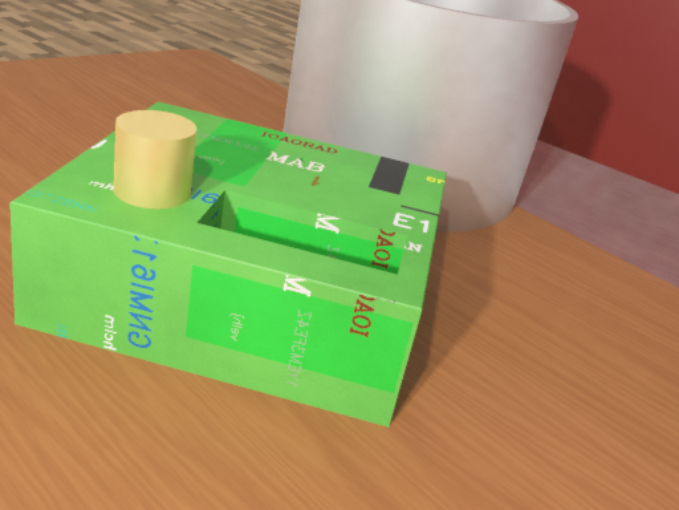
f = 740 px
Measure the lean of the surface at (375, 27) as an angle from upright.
about 0°
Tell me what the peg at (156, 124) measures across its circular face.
about 2.9 centimetres
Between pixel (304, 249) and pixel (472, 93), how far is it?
about 13.9 centimetres
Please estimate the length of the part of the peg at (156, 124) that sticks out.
about 2.7 centimetres
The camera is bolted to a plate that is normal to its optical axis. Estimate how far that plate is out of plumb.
about 29°
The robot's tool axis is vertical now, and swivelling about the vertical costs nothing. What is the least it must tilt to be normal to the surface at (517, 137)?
about 89°
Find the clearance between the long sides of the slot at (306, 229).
about 3.2 centimetres
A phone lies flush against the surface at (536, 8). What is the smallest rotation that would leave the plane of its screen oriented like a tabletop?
about 90°
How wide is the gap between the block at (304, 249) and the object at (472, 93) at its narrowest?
about 3.6 centimetres
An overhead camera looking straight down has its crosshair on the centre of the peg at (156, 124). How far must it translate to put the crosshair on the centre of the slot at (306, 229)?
about 6.1 centimetres
